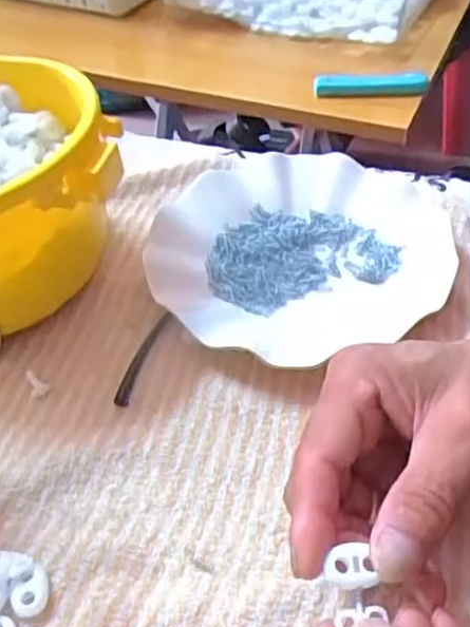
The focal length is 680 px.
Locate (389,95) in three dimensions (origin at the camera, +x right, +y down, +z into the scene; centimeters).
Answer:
(13.6, -19.1, 58.6)

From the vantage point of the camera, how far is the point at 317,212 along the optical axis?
45.1 centimetres

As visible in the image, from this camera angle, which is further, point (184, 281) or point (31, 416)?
point (184, 281)

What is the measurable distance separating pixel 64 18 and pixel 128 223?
36.1 centimetres

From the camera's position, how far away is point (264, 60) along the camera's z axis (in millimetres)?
636

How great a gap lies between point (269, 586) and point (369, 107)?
42.9 cm

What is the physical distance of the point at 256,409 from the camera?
35.3 centimetres

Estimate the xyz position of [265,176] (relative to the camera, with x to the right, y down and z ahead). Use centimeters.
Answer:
(2.2, -9.4, 46.8)

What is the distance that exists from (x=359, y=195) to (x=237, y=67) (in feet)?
0.791

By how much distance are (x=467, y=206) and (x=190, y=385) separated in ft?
0.769

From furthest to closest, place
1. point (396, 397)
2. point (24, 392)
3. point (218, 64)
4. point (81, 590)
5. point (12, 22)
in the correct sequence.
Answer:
point (12, 22) > point (218, 64) > point (24, 392) > point (81, 590) > point (396, 397)

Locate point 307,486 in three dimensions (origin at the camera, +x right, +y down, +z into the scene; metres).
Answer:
(0.027, 0.063, 0.245)

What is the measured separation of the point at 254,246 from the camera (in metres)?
0.431

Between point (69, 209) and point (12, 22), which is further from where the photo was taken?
point (12, 22)

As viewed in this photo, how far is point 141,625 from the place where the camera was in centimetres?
28.1

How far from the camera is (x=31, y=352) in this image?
38.8cm

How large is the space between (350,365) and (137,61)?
0.479m

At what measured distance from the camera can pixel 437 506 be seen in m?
0.232

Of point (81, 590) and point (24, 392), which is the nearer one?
point (81, 590)

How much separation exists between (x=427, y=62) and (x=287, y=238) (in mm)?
298

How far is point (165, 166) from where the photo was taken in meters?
0.504

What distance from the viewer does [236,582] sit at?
29.1 cm

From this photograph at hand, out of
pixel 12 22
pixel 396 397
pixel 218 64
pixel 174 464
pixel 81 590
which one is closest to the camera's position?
pixel 396 397
